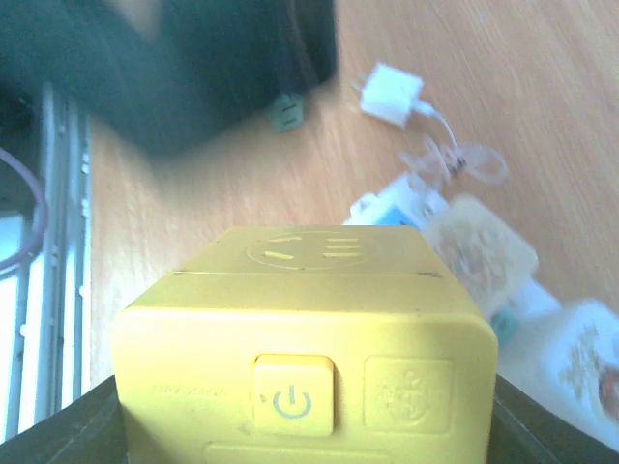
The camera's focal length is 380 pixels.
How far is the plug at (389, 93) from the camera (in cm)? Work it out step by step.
Actual size: about 4.6 cm
Edges: (366, 85), (416, 104)
Size in the image = sqrt((416 - 366)^2 + (104 - 85)^2) = 53 px
Depth = focal length * actual size / size in the image = 380 * 4.6 / 53 = 33.0 cm
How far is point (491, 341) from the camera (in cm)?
6.0
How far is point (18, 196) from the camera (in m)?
0.298
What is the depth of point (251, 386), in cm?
6.5
